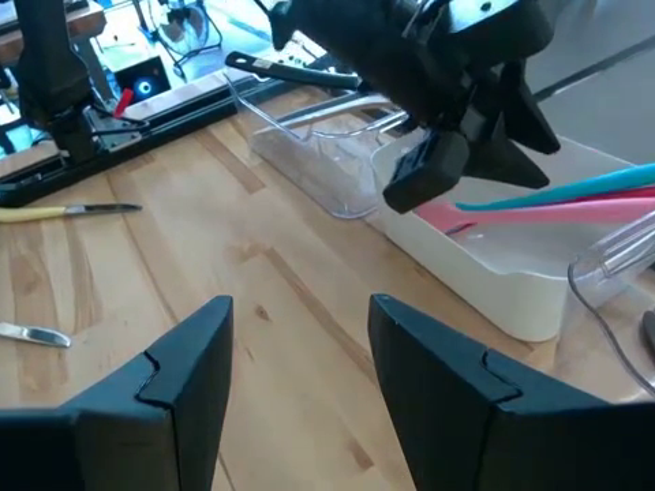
Question: For someone standing across from the camera and looking straight back at it, is the metal blade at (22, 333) to the left or right of the pink utensil at (620, 210)?
Answer: right

Question: Tallying items from right to left across the image, does the pink utensil at (620, 210) get tallied before the metal blade?
Answer: yes

Question: In the camera image, which side of the teal utensil at (647, 175), left or right, is the one farther from the gripper?
Answer: right

Question: If you index the photo as a matrix with rows counted from the top, does the metal blade sit in an earlier row than the teal utensil at (647, 175)?
Answer: no

Question: If an object sitting exactly at the photo's centre swapped places with the teal utensil at (647, 175), which way would that object move, right or left?
Answer: right

